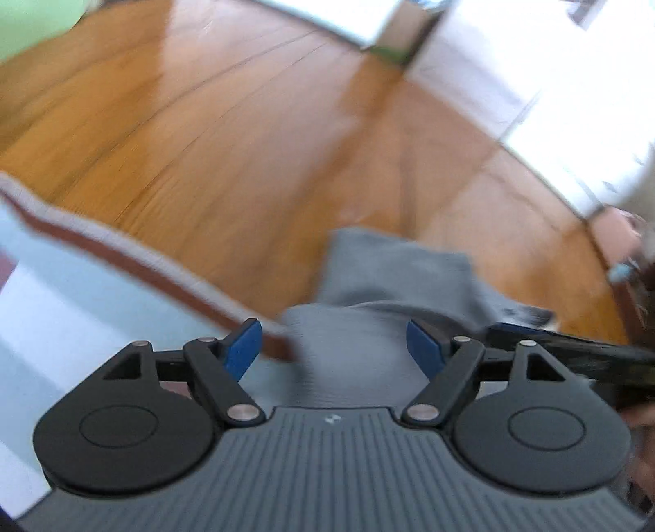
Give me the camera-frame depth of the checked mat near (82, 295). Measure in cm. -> About 15.7 cm.
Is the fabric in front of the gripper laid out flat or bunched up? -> The fabric is bunched up.
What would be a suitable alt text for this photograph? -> A gripper camera looks over a bunched grey cloth lying between a patterned mat and a shiny wooden floor.
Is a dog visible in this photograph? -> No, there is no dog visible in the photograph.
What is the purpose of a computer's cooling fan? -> A cooling fan moves air through the computer to carry heat away from its components.
